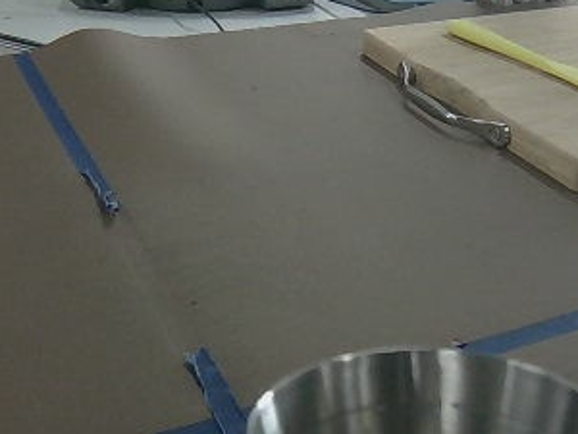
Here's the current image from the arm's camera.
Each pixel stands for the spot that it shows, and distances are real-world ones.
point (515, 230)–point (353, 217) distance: 0.075 m
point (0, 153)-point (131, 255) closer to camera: Point (131, 255)
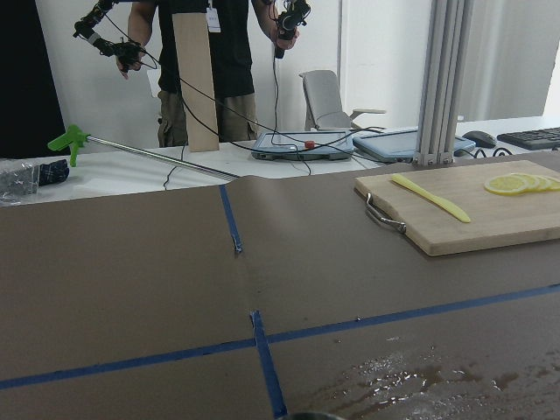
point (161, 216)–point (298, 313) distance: 0.298 m
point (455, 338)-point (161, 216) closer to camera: Point (455, 338)
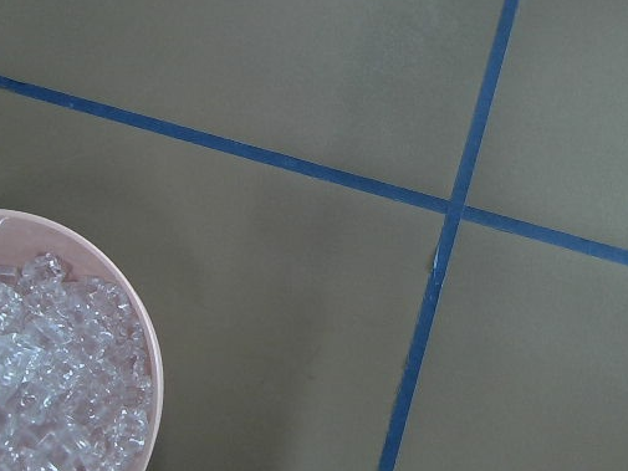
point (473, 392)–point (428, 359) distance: 0.035 m
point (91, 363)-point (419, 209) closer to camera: Point (91, 363)
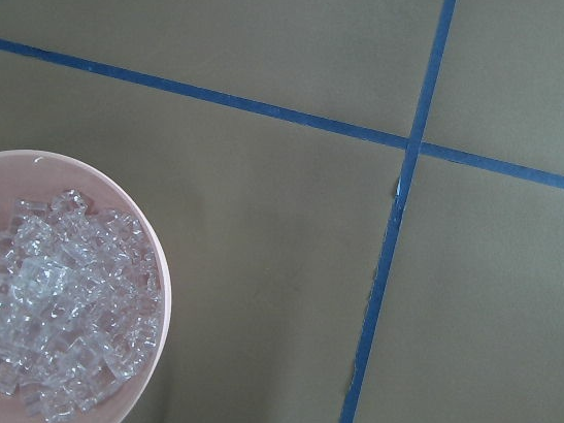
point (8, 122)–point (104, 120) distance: 0.087 m
